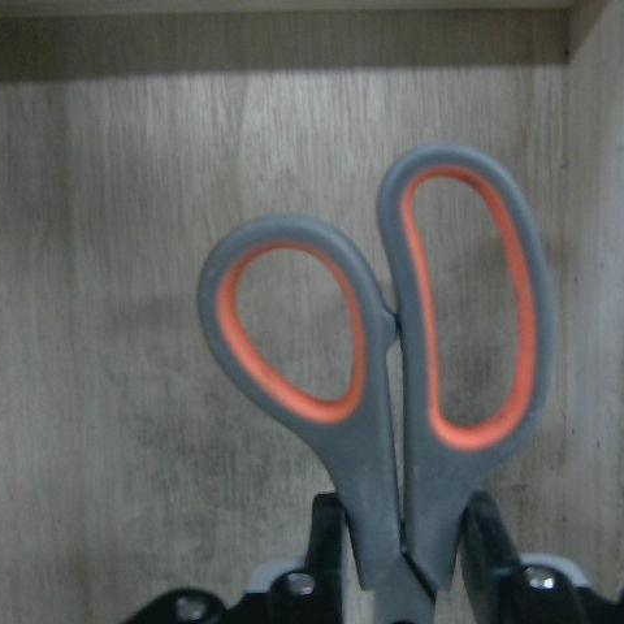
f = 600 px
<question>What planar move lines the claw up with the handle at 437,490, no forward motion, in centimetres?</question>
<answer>0.6 centimetres right and 2.0 centimetres up</answer>
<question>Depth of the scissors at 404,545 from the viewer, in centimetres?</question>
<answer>about 14.1 centimetres</answer>
